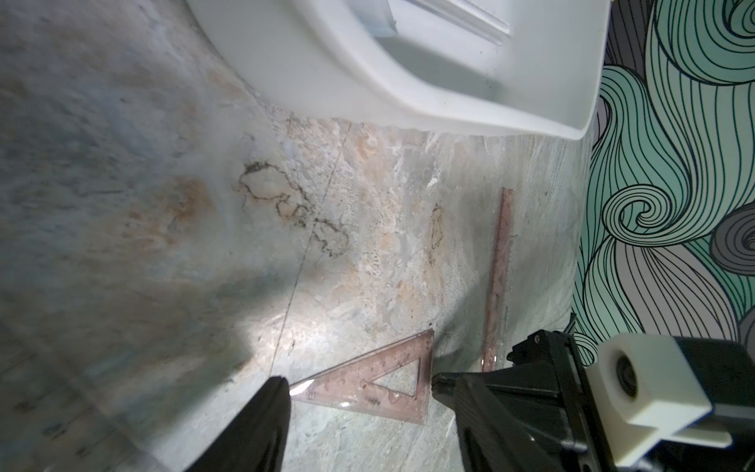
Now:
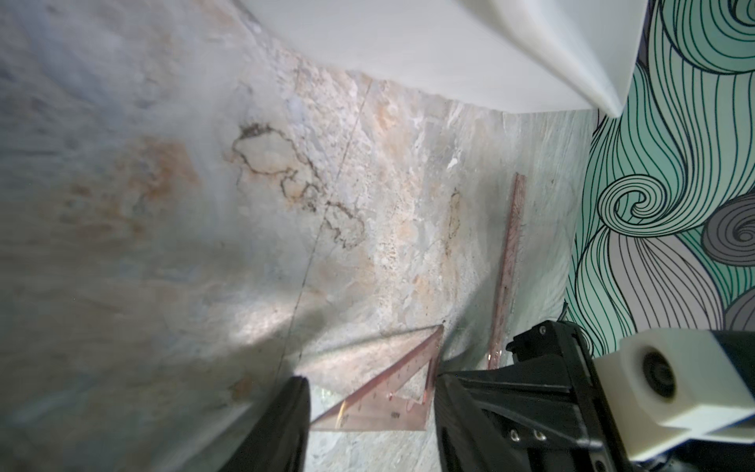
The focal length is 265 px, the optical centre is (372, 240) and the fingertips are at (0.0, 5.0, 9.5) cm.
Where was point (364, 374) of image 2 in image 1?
[350, 364]
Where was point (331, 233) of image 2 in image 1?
[319, 244]
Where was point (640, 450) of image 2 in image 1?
[623, 454]
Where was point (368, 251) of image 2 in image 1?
[353, 259]
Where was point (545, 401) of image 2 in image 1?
[533, 403]
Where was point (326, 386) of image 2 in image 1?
[315, 372]
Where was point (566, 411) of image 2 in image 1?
[552, 414]
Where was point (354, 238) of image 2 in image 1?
[339, 248]
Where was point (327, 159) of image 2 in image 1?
[315, 185]
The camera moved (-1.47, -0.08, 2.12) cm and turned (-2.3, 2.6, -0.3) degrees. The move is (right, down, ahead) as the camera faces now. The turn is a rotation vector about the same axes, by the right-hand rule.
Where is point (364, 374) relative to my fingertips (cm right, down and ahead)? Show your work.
Same point in image 1: (350, 364)
Lens distortion: small
Corrected for the turn = (350, 364) rotated by (2.3, -2.6, 0.3) degrees = (338, 352)
Parallax in x = 338 − 364 = -26 px
Pixels from centre = 338 − 372 = -34 px
Depth = (focal length × move right − pixels from centre × move ahead) / parallax = (265 × (-1.47) − (-34) × 2.12) / (-26) = (-389.55 − (-72.08)) / (-26) = -317.47 / (-26) = 12.2 cm
Right of the camera ≈ -0.4 cm
Down from the camera ≈ 5.8 cm
From the fingertips = (right, down, depth) − fingertips = (-0.4, 5.8, 12.2) − (0.0, 5.0, 9.5) = (-0.4, 0.8, 2.7) cm
Between the fingers? no
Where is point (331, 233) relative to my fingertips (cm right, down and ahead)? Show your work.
Same point in image 1: (319, 244)
Lens distortion: small
Corrected for the turn = (319, 244) rotated by (2.3, -2.6, 0.3) degrees = (306, 233)
Parallax in x = 306 − 331 = -25 px
Pixels from centre = 306 − 372 = -66 px
Depth = (focal length × move right − pixels from centre × move ahead) / parallax = (265 × (-1.47) − (-66) × 2.12) / (-25) = (-389.55 − (-139.92)) / (-25) = -249.63 / (-25) = 10.0 cm
Right of the camera = (x − centre x) × depth / focal length = (331 − 372) × 10.0 / 265 = -1.5 cm
Down from the camera = (y − centre y) × depth / focal length = (233 − 240) × 10.0 / 265 = -0.3 cm
From the fingertips = (right, down, depth) − fingertips = (-1.5, -0.3, 10.0) − (0.0, 5.0, 9.5) = (-1.5, -5.3, 0.5) cm
Between the fingers? no
